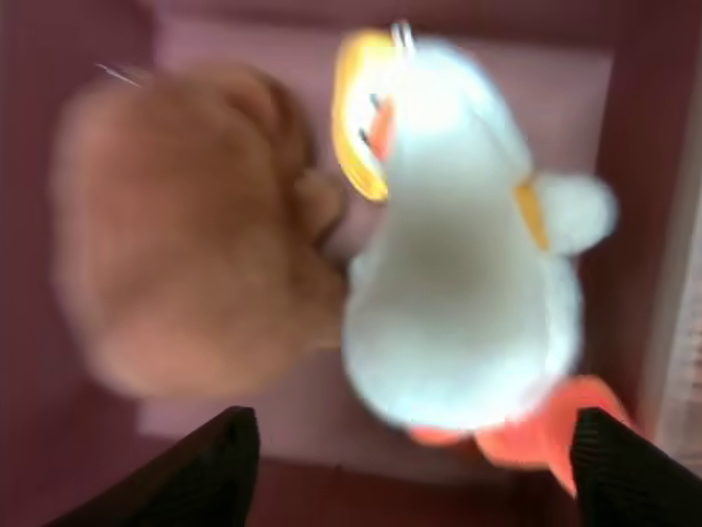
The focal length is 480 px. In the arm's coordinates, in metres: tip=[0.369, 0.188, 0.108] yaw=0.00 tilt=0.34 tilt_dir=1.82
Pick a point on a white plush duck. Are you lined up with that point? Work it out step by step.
White plush duck: pixel (454, 278)
Going straight down, the gripper lands at: (420, 362)
Error right in the picture ≈ 0.010 m
Error up in the picture ≈ 0.025 m
Picture right, in the arm's axes = (cos(yaw), sin(yaw)) = (cos(0.00), sin(0.00)) = (1.000, 0.000)
Picture up, in the arm's axes = (-sin(yaw), cos(yaw)) = (0.000, 1.000)
Move = error right × picture right + error up × picture up = 0.010 × (1.000, 0.000) + 0.025 × (0.000, 1.000) = (0.010, 0.025) m
Goal = tip + move = (0.369, 0.188) + (0.010, 0.025) = (0.379, 0.213) m
Distance to move = √(0.010² + 0.025²) = 0.027 m
Lined up (within 0.02 m)? 0.027 ≥ 0.02, so no
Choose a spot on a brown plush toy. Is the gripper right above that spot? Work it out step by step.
Brown plush toy: pixel (183, 251)
Going straight down, the gripper lands at: (420, 362)
Error right in the picture ≈ -0.064 m
Error up in the picture ≈ 0.033 m
Picture right, in the arm's axes = (cos(yaw), sin(yaw)) = (cos(0.00), sin(0.00)) = (1.000, 0.000)
Picture up, in the arm's axes = (-sin(yaw), cos(yaw)) = (0.000, 1.000)
Move = error right × picture right + error up × picture up = -0.064 × (1.000, 0.000) + 0.033 × (0.000, 1.000) = (-0.064, 0.033) m
Goal = tip + move = (0.369, 0.188) + (-0.064, 0.033) = (0.305, 0.221) m
Distance to move = √((-0.064)² + 0.033²) = 0.072 m
Lined up (within 0.02 m)? 0.072 ≥ 0.02, so no
